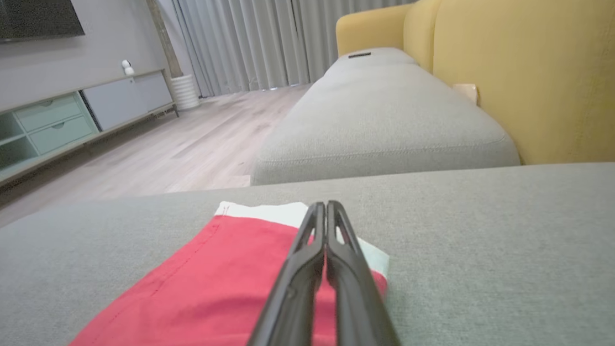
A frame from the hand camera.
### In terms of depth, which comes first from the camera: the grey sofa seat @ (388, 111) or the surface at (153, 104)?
grey sofa seat @ (388, 111)

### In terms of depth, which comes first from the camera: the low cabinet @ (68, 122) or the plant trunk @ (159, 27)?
low cabinet

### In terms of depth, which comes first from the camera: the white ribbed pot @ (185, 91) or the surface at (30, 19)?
surface at (30, 19)

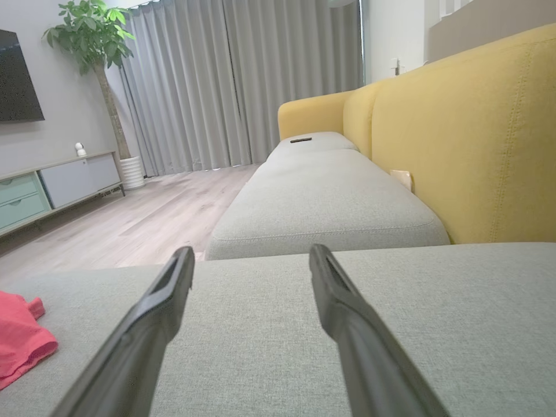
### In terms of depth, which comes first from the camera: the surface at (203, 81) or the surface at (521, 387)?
surface at (521, 387)

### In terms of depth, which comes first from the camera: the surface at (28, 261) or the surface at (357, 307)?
surface at (357, 307)

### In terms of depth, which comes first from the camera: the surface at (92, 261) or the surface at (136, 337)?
surface at (136, 337)

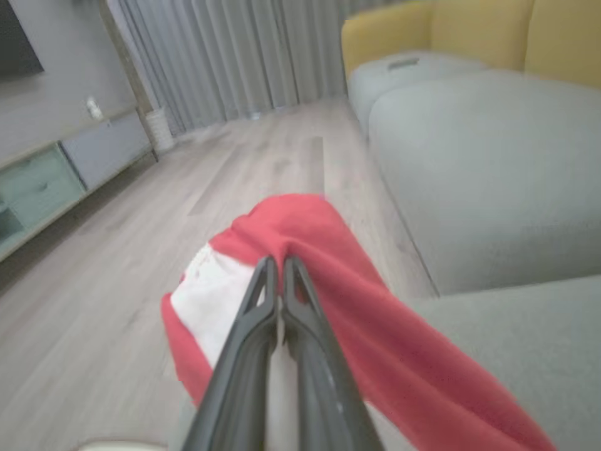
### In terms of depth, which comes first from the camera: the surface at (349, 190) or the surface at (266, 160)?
surface at (349, 190)

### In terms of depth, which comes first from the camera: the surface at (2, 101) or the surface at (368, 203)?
surface at (368, 203)

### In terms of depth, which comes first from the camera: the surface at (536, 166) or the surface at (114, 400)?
surface at (536, 166)

